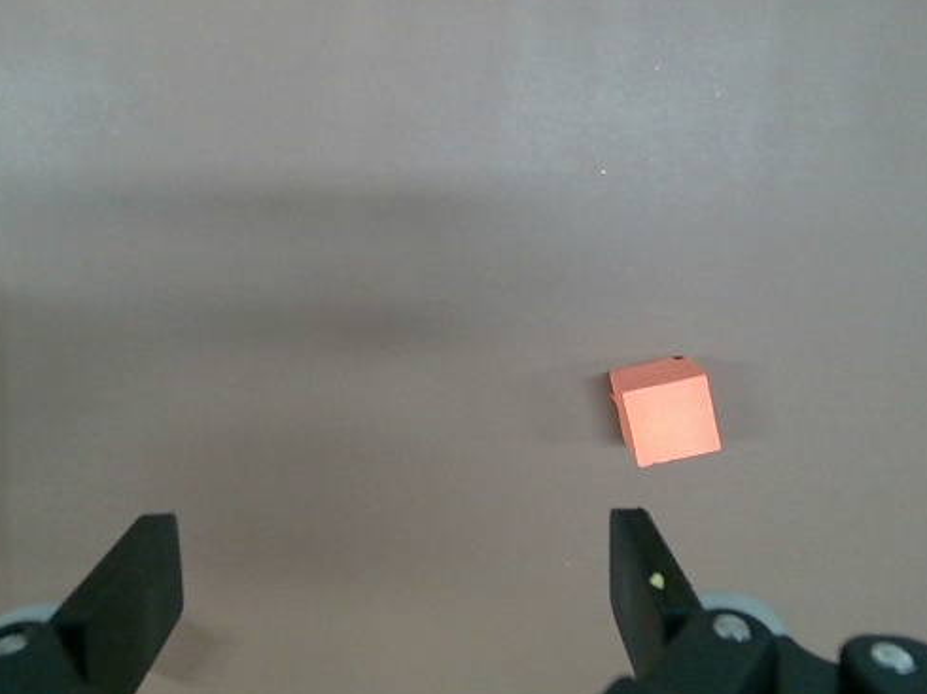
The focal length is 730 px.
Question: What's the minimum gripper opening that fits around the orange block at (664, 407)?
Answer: Looks like 66 mm.

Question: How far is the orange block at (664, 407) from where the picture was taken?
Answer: Looks like 528 mm.

